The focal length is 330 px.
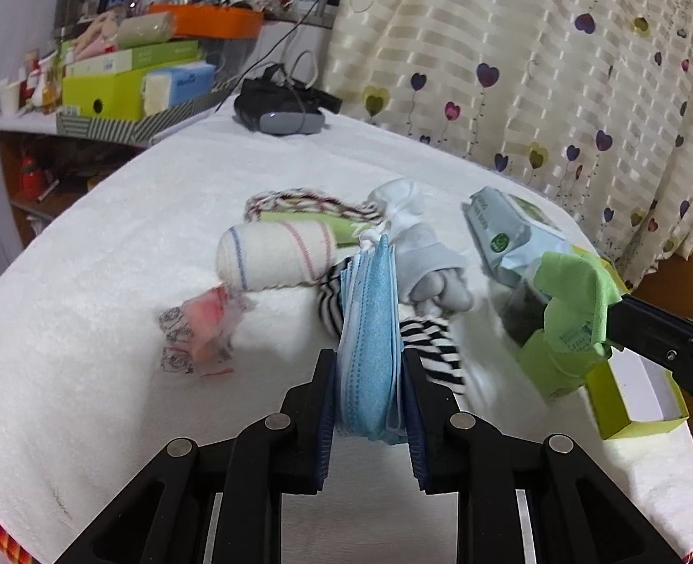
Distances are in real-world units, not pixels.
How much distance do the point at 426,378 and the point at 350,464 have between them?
0.09 meters

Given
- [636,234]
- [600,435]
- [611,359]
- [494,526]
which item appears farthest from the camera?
[636,234]

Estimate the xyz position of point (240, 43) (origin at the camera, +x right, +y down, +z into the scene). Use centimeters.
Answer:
(-27.8, -59.4, 62.9)

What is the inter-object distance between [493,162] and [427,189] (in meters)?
0.43

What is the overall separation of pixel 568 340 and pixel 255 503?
0.16m

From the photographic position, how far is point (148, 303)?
192mm

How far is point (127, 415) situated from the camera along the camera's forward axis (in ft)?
0.45

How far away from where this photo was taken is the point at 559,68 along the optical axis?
1.850 feet

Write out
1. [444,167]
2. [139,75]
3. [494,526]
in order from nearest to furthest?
[494,526] < [139,75] < [444,167]

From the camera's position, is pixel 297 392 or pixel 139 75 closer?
pixel 297 392

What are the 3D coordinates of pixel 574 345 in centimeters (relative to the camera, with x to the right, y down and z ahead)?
(11.9, 3.4, 13.8)

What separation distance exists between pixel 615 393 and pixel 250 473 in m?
0.29

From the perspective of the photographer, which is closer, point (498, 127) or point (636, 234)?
point (498, 127)

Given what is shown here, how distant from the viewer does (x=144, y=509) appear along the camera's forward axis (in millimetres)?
49

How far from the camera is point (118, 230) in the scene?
9.09 inches

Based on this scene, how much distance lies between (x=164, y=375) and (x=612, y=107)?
3.699 feet

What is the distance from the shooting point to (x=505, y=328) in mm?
267

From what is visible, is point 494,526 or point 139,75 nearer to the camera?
point 494,526

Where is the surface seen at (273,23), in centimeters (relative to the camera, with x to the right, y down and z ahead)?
(-20.7, -68.0, 64.7)

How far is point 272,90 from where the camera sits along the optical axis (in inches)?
16.48

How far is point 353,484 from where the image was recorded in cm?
14.7

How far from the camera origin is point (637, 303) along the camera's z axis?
10.6 cm

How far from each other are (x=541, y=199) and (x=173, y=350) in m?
0.70
